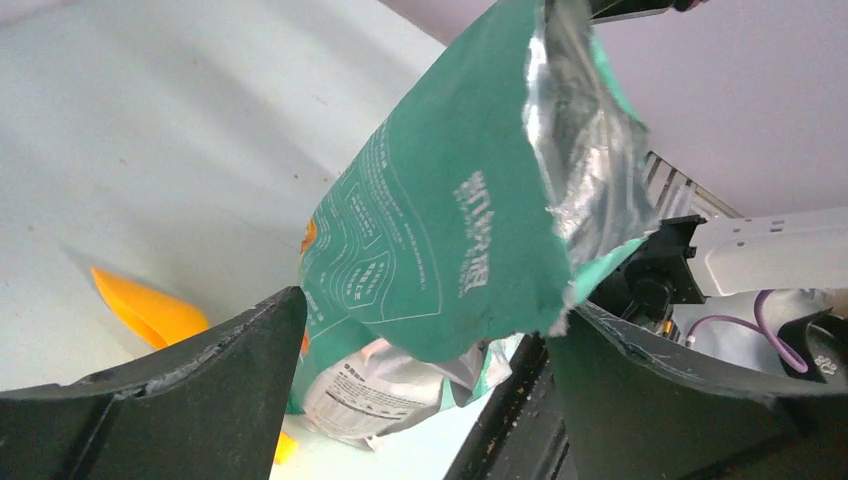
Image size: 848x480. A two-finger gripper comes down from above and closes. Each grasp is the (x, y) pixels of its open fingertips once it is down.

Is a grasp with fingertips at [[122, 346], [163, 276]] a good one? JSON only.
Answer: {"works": true}

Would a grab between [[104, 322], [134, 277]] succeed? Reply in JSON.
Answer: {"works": true}

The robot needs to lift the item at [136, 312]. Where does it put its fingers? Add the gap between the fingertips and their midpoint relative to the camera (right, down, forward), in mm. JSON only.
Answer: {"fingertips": [[125, 338], [161, 283]], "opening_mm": 53, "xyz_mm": [-244, 60, 369]}

